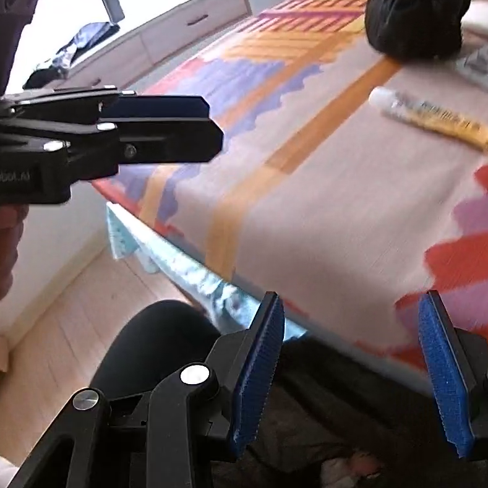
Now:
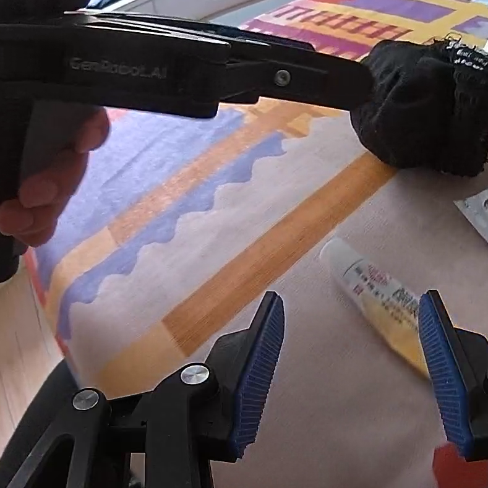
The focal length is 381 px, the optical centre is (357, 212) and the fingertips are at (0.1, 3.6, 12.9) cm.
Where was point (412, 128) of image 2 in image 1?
[408, 22]
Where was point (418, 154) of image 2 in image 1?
[418, 38]
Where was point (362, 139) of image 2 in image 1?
[377, 46]
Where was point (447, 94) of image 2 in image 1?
[427, 0]
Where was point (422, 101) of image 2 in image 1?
[414, 6]
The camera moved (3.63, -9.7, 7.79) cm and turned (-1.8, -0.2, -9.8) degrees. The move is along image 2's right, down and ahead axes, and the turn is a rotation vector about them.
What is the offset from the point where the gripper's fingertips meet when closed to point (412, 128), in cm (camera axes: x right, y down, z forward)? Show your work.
Same point in image 1: (408, 22)
Lens distortion: too large to triangulate
Depth by eye ≈ 15.9 cm
Right of the camera = (x - centre x) · depth / focal length = (412 - 357) · 15.9 / 381 = 2.3 cm
Down from the camera = (y - centre y) · depth / focal length = (128 - 212) · 15.9 / 381 = -3.5 cm
Offset = (right, down, depth) - fingertips = (2.3, -3.5, 15.9) - (0.1, 3.6, 12.9) = (2.2, -7.1, 3.0) cm
Between the fingers? no
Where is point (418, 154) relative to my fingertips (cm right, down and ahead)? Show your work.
Same point in image 1: (418, 38)
Lens distortion: too large to triangulate
Depth by eye ≈ 17.1 cm
Right of the camera = (x - centre x) · depth / focal length = (418 - 357) · 17.1 / 381 = 2.7 cm
Down from the camera = (y - centre y) · depth / focal length = (154 - 212) · 17.1 / 381 = -2.6 cm
Offset = (right, down, depth) - fingertips = (2.7, -2.6, 17.1) - (0.1, 3.6, 12.9) = (2.6, -6.2, 4.2) cm
Between the fingers? no
